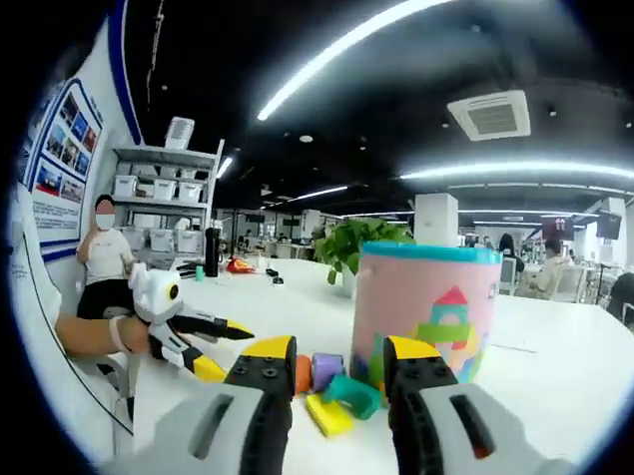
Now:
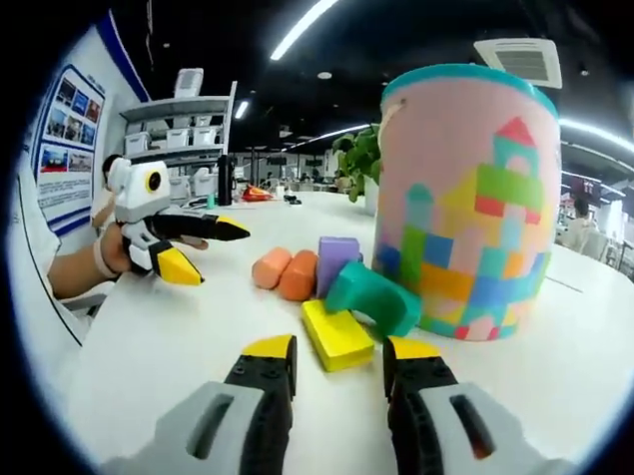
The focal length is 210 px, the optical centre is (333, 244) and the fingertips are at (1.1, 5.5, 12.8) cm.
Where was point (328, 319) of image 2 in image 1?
[324, 407]
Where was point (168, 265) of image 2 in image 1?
[201, 369]
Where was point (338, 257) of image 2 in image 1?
[329, 372]
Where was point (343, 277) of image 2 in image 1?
[332, 385]
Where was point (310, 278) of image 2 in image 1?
[307, 379]
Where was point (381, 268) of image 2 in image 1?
[356, 374]
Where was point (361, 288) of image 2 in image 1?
[344, 392]
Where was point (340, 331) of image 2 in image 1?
[332, 414]
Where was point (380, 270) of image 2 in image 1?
[355, 375]
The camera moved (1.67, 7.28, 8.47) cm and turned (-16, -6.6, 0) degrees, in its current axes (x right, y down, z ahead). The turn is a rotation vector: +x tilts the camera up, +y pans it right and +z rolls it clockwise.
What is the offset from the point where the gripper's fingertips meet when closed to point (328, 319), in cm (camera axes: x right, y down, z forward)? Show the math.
Match in image 1: (324, 407)
Lens distortion: too large to triangulate
Depth ≈ 13.4 cm
Right of the camera ≈ -0.3 cm
Down from the camera ≈ 5.0 cm
From the fingertips = (right, down, depth) − fingertips = (-0.3, 5.0, 13.4) − (1.1, 5.5, 12.8) = (-1.4, -0.5, 0.6) cm
Between the fingers? maybe
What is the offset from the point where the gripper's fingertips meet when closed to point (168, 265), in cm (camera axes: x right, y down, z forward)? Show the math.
Match in image 1: (201, 369)
Lens distortion: significant, but it mostly cancels in the depth
Without the rotation = (201, 369) rotated by (16, 6.6, 0) degrees = (244, 295)
Disparity in x = 244 − 168 = 76 px
Pixels from centre = 244 − 333 = -89 px
Depth = (focal length × move right − pixels from centre × move ahead) / disparity = (210 × 1.67 − (-89) × 8.47) / 76 = (350.7 − (-753.83)) / 76 = 1104.53 / 76 = 14.5 cm
Right of the camera ≈ -14.8 cm
Down from the camera ≈ 1.9 cm
From the fingertips = (right, down, depth) − fingertips = (-14.8, 1.9, 14.5) − (1.1, 5.5, 12.8) = (-15.9, -3.6, 1.7) cm
Between the fingers? no
